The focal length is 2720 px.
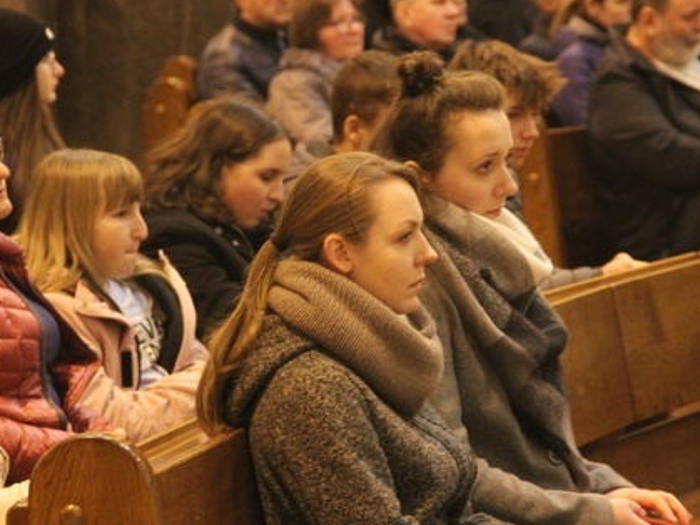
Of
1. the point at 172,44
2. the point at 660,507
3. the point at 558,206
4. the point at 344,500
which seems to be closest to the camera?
the point at 344,500

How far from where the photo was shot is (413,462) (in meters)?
4.40

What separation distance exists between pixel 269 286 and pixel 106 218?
172cm

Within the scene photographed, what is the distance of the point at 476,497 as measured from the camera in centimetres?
496

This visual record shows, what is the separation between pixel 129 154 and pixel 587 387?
27.0ft

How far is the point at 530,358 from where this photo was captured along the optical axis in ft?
17.3

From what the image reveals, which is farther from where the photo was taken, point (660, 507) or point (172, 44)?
point (172, 44)

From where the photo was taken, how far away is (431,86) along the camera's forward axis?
5.50 m

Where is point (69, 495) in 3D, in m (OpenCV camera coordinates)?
(-0.42, 0.35, 4.09)

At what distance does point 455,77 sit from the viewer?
5.50 meters

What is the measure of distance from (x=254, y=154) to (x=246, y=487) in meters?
2.73

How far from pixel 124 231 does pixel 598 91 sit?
160 inches

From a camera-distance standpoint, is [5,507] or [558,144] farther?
[558,144]

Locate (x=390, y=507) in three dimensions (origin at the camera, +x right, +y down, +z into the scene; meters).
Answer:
(0.06, 0.38, 4.21)

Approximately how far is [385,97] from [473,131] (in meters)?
1.78

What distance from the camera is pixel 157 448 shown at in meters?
4.42

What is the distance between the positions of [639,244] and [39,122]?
9.01ft

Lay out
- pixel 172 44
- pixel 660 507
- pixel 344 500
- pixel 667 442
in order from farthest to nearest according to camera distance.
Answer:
pixel 172 44
pixel 667 442
pixel 660 507
pixel 344 500

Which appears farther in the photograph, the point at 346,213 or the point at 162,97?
the point at 162,97

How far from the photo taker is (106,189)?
245 inches

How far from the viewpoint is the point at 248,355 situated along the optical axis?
4404 mm

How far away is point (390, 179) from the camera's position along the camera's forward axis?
15.2 ft

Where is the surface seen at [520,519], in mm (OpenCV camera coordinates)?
(312, 469, 4980)
